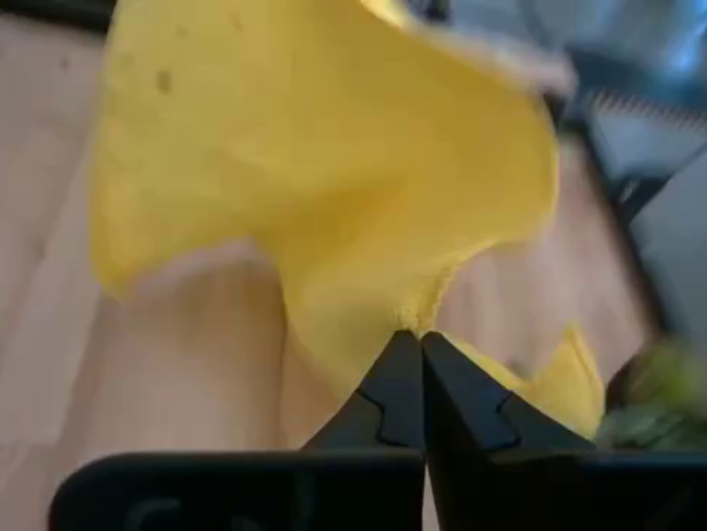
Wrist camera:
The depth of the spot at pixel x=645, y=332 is 47 cm.
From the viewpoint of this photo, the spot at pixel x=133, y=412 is 32 cm away.
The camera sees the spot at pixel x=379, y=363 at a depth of 9 cm.
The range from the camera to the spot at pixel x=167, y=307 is 36 cm.
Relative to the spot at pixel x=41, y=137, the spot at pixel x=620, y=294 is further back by 7 cm.
